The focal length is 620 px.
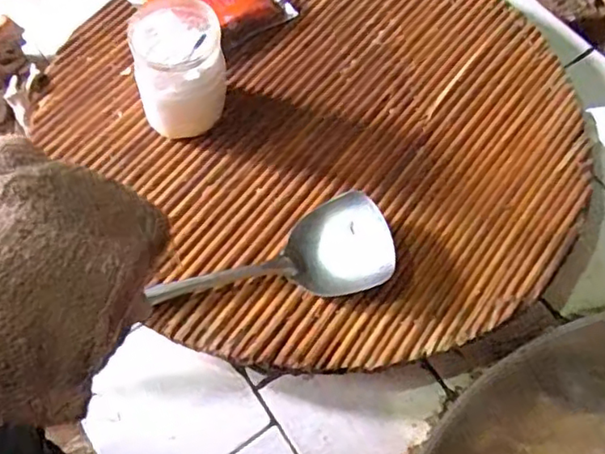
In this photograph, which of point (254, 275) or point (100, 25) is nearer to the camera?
point (254, 275)

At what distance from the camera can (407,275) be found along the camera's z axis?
1.921 ft

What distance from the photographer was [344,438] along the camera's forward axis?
0.576 meters

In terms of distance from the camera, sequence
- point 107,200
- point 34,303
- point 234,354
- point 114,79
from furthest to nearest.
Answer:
1. point 114,79
2. point 234,354
3. point 107,200
4. point 34,303

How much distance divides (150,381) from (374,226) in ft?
0.843

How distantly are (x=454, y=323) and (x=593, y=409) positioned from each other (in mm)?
186

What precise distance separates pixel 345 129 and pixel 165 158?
0.625 feet

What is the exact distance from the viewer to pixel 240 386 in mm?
587

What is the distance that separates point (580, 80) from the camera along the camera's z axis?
0.769 meters

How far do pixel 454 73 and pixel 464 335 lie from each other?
299 millimetres

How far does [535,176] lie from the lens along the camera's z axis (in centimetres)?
64.7

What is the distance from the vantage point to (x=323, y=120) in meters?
0.657

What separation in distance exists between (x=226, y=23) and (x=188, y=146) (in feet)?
0.482

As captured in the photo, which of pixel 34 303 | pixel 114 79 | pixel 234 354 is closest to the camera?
pixel 34 303

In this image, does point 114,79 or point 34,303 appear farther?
point 114,79

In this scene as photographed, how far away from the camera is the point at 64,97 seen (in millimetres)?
648

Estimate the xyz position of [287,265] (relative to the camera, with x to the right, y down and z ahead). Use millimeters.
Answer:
(-14, 36, 577)

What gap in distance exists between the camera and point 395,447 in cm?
57.7

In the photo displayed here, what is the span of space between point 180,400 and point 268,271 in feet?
0.483

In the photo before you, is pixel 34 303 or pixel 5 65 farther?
pixel 5 65

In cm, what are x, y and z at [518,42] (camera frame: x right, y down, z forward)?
(25.2, -21.5, 72.6)

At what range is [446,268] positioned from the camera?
0.595 m

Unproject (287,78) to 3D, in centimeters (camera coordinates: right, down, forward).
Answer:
(-1.7, -16.3, 67.4)
